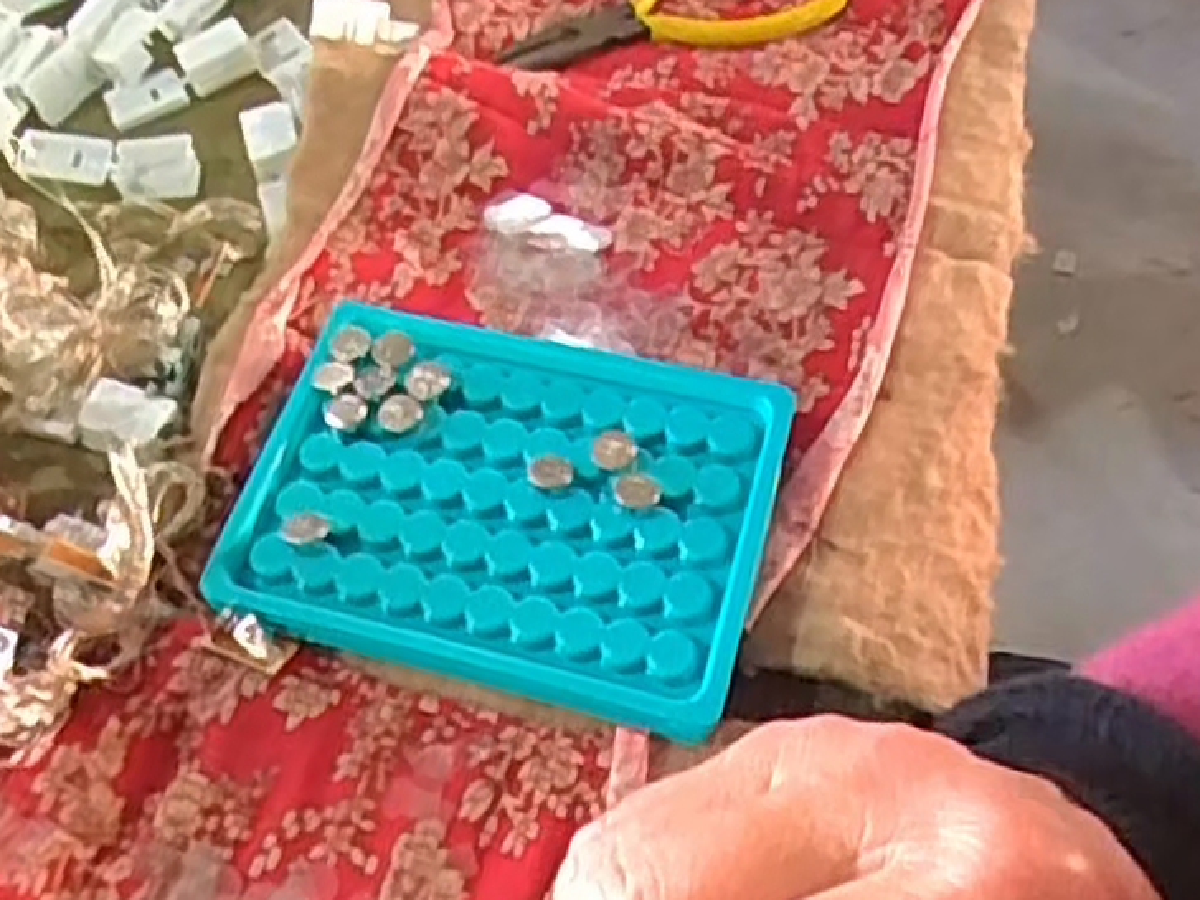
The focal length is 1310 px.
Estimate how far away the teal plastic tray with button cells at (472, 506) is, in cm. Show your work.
Endpoints: (259, 450), (756, 582)
Physical size ≈ 13.5 cm
Apparent size = √((756 - 259)² + (582 - 450)²) = 514 px
Distance = focal length · physical size / apparent size = 1310 · 13.5 / 514 = 34.4 cm
